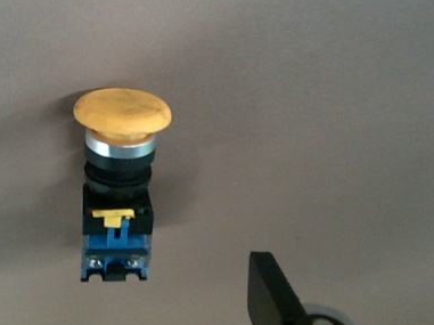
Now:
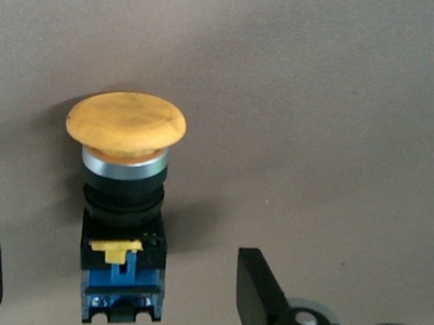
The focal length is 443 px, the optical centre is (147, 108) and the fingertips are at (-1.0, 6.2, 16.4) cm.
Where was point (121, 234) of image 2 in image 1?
[116, 205]
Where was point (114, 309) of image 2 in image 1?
[108, 269]
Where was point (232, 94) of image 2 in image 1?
[208, 91]
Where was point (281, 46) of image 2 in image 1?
[249, 53]
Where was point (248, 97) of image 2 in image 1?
[221, 94]
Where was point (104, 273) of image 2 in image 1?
[101, 237]
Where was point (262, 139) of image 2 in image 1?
[232, 129]
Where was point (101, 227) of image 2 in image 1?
[100, 199]
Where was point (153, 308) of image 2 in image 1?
[140, 269]
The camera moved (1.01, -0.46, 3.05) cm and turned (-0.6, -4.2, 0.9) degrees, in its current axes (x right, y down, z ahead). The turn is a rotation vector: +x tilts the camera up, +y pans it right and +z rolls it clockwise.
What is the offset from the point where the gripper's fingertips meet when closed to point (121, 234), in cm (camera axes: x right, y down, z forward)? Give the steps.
Same point in image 1: (116, 205)
Lens distortion: small
With the camera's turn undone = (116, 205) rotated by (0.6, 4.2, -0.9) degrees = (150, 200)
Shift in y = 200 − 234 = -34 px
Pixels from centre = 200 − 108 = 92 px
Depth = (focal length × move down − pixels from centre × move ahead) ÷ shift = (443 × (-0.46) − 92 × 3.05) ÷ (-34) = (-203.78 − 280.6) ÷ (-34) = -484.38 ÷ (-34) = 14.2 cm
Right of the camera = (x − centre x) × depth ÷ focal length = (121 − 147) × 14.2 ÷ 443 = -0.8 cm
Down from the camera = (y − centre y) × depth ÷ focal length = (234 − 108) × 14.2 ÷ 443 = 4.0 cm
Offset = (right, down, depth) − fingertips = (-0.8, 4.0, 14.2) − (-1.0, 6.2, 16.4) = (0.2, -2.2, -2.2) cm
Is that point where the fingertips would close? no
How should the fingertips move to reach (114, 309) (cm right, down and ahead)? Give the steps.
Same point in image 1: (108, 269)
Lens distortion: small
With the camera's turn undone = (108, 269) rotated by (0.6, 4.2, -0.9) degrees = (143, 264)
Shift in y = 264 − 309 = -45 px
Pixels from centre = 264 − 108 = 156 px
Depth = (focal length × move down − pixels from centre × move ahead) ÷ shift = (443 × (-0.46) − 156 × 3.05) ÷ (-45) = (-203.78 − 475.8) ÷ (-45) = -679.58 ÷ (-45) = 15.1 cm
Right of the camera = (x − centre x) × depth ÷ focal length = (114 − 147) × 15.1 ÷ 443 = -1.1 cm
Down from the camera = (y − centre y) × depth ÷ focal length = (309 − 108) × 15.1 ÷ 443 = 6.9 cm
Offset = (right, down, depth) − fingertips = (-1.1, 6.9, 15.1) − (-1.0, 6.2, 16.4) = (-0.1, 0.7, -1.3) cm
Is that point where the fingertips would close? yes
